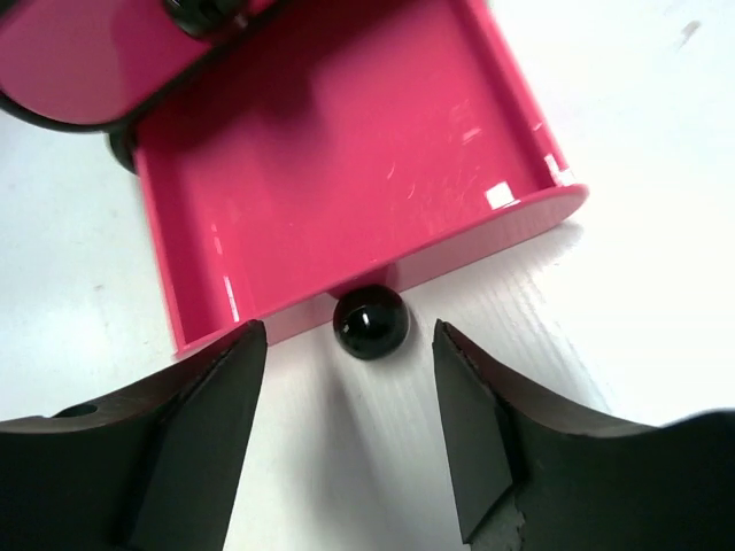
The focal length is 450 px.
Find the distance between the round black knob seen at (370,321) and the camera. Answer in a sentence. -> The camera is 16.8 centimeters from the round black knob seen at (370,321).
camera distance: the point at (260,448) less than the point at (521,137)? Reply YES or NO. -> NO
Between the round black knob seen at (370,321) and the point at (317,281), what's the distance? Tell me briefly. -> Best guess: 5.0 centimeters.
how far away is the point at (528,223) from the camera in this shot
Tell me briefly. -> Close to 16.2 centimeters.
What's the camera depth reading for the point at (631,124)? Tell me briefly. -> Looks like 17.3 centimeters.
